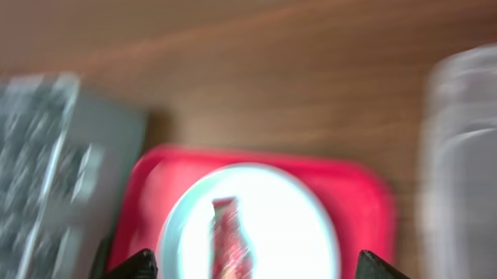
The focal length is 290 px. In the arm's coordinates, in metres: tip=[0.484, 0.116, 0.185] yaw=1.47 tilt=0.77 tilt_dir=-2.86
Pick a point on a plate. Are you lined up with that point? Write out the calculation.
Plate: at (286, 224)
Spot straight below the gripper: (323, 248)
Error right in the picture: about -0.035 m
Error up in the picture: about 0.022 m
Picture right, in the arm's axes = (cos(yaw), sin(yaw)) = (cos(1.47), sin(1.47)) = (0.101, 0.995)
Picture up, in the arm's axes = (-sin(yaw), cos(yaw)) = (-0.995, 0.101)
Move = error right * picture right + error up * picture up = -0.035 * (0.101, 0.995) + 0.022 * (-0.995, 0.101) = (-0.025, -0.033) m
New position = tip + move = (0.484, 0.116) + (-0.025, -0.033) = (0.459, 0.083) m
Length of the move = sqrt((-0.025)^2 + (-0.033)^2) = 0.041 m
Lined up (within 0.02 m)? 0.041 >= 0.02, so no
